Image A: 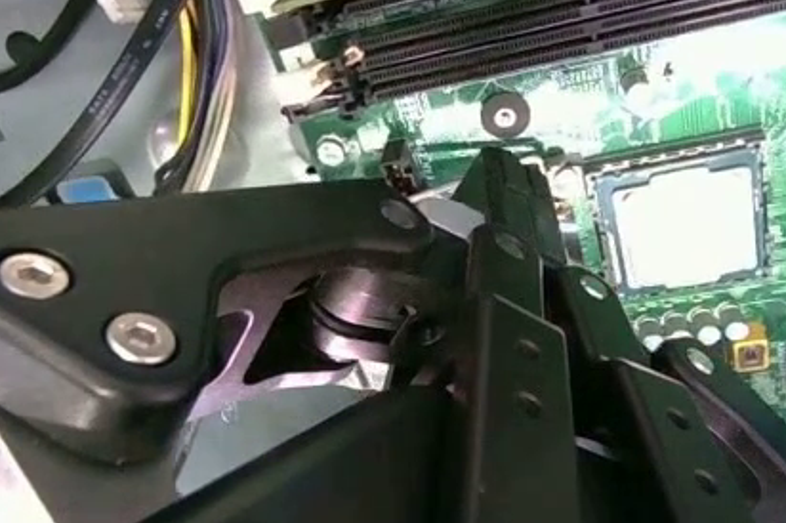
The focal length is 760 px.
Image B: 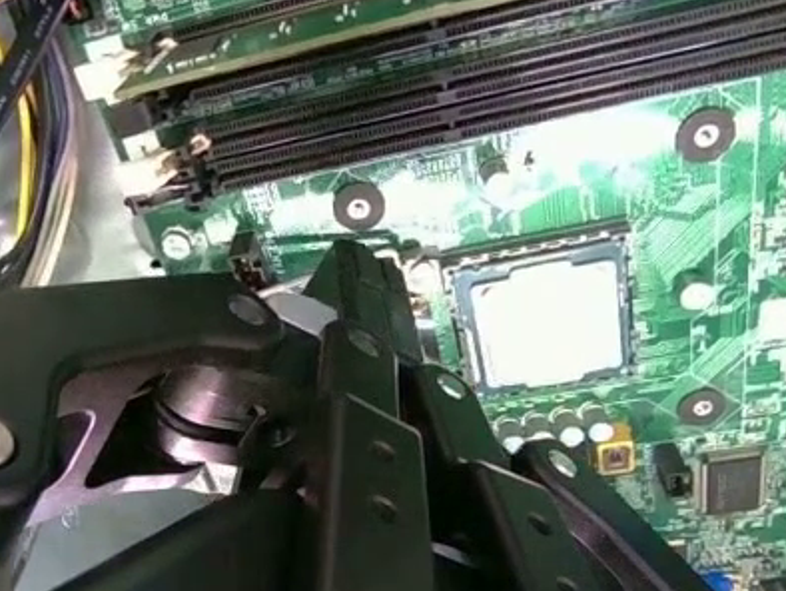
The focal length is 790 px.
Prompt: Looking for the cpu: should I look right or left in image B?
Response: Right.

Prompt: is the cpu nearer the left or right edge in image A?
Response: Right.

